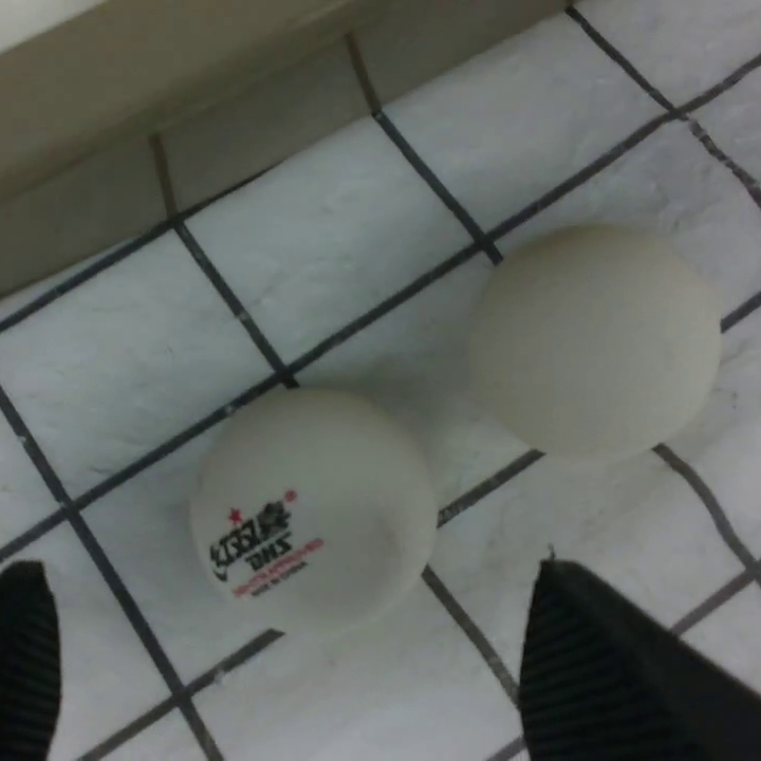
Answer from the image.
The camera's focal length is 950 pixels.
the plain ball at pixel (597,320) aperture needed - 1.6 in.
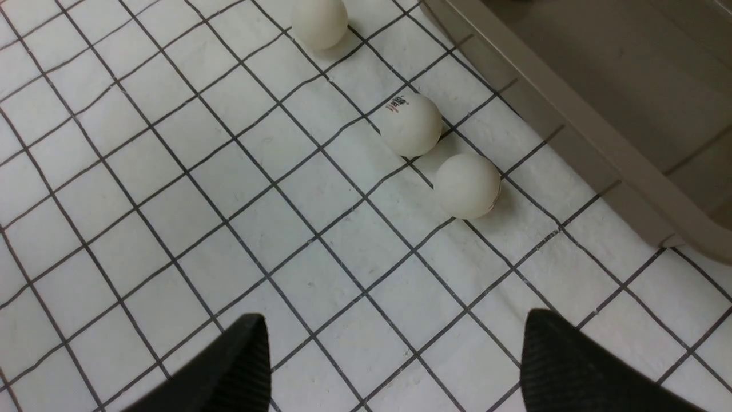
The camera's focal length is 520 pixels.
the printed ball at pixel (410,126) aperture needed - 1.5 in.
